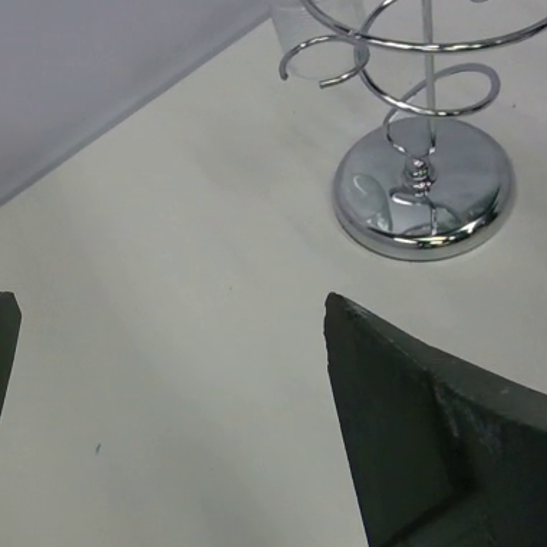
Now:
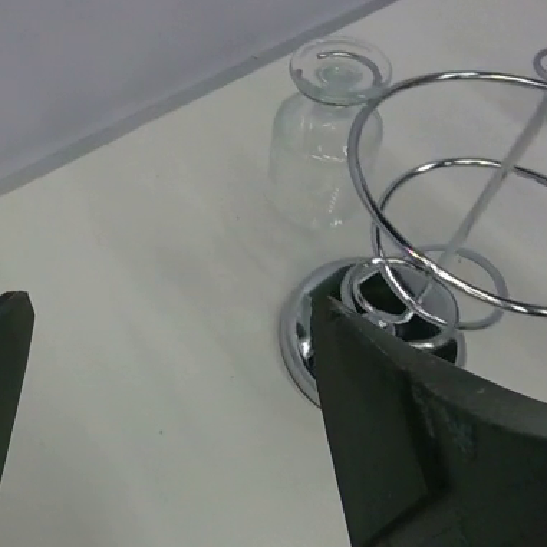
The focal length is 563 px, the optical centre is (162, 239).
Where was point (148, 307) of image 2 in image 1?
[218, 198]
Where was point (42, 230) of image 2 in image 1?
[130, 157]
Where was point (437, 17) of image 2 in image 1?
out of view
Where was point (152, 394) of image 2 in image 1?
[223, 262]
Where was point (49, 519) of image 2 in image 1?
[143, 363]
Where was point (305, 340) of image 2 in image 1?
[353, 196]
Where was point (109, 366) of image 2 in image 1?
[187, 247]
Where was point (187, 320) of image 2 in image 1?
[251, 202]
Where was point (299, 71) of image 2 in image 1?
out of view
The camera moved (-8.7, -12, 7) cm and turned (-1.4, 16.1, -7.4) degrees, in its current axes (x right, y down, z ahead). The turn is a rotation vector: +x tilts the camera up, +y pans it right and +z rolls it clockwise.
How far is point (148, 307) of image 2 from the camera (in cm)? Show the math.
Match in image 1: (218, 198)
Lens distortion: small
With the camera's turn undone = (218, 198) rotated by (1.4, -16.1, 7.4) degrees = (65, 181)
Disparity in y = 181 - 307 = -126 px
Pixels from centre = 181 - 239 = -58 px
Depth = (focal length × move down - pixels from centre × move ahead) / disparity = (563 × (-12) - (-58) × 7) / (-126) = (-6756 - (-406)) / (-126) = -6350 / (-126) = 50.4 cm
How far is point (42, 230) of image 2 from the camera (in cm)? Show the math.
Match in image 1: (130, 157)
Lens distortion: small
With the camera's turn undone = (130, 157) rotated by (1.4, -16.1, 7.4) degrees = (-23, 124)
Disparity in y = 124 - 230 = -106 px
Pixels from centre = 124 - 239 = -115 px
Depth = (focal length × move down - pixels from centre × move ahead) / disparity = (563 × (-12) - (-115) × 7) / (-106) = (-6756 - (-805)) / (-106) = -5951 / (-106) = 56.1 cm
